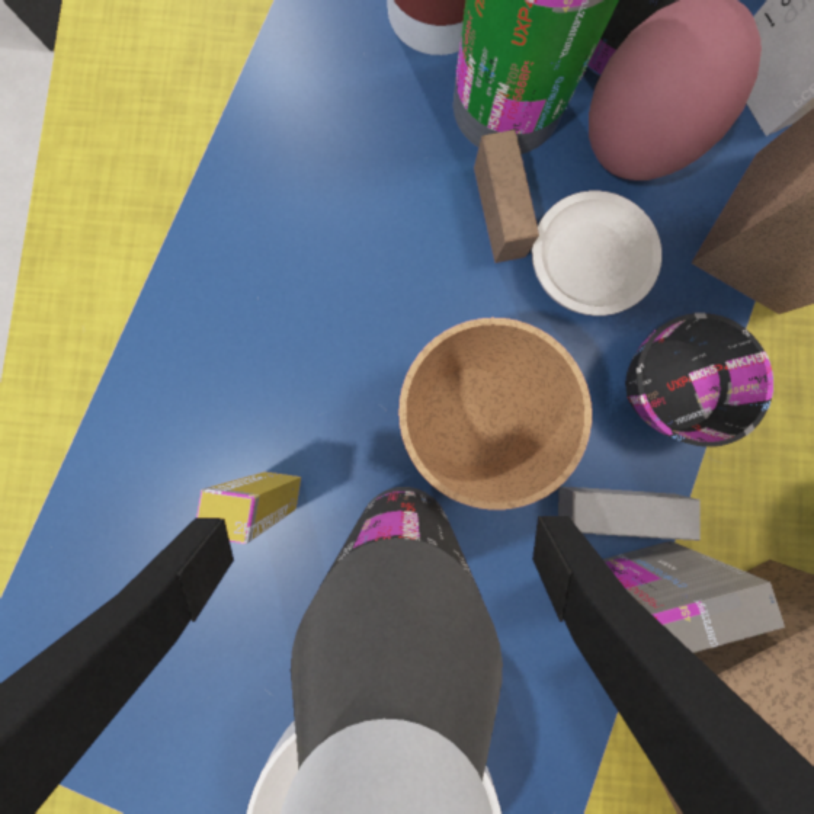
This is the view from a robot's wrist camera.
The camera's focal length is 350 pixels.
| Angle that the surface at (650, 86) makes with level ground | 50 deg |
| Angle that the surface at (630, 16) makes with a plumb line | 0 deg |
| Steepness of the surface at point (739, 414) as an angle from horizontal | 72 deg |
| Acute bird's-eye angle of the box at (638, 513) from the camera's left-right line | 4 deg |
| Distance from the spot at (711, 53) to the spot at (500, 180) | 9 centimeters |
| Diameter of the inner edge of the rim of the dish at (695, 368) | 6 centimeters |
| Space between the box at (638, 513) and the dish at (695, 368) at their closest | 3 centimeters |
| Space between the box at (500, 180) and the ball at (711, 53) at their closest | 4 centimeters |
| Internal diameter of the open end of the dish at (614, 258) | 6 centimeters |
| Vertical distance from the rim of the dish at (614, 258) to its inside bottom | 1 centimeter |
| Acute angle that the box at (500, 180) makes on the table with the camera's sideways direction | 79 deg |
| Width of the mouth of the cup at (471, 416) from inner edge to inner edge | 7 centimeters |
